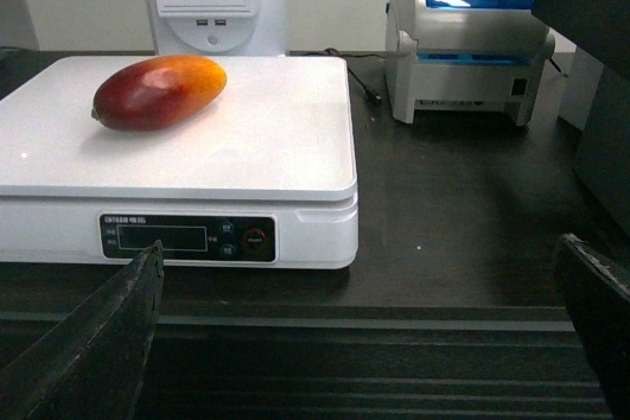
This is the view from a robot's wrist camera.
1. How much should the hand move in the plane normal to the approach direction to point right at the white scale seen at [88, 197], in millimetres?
175 millimetres left and 135 millimetres down
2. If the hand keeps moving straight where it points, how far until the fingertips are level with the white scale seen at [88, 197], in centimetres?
about 20.8 centimetres
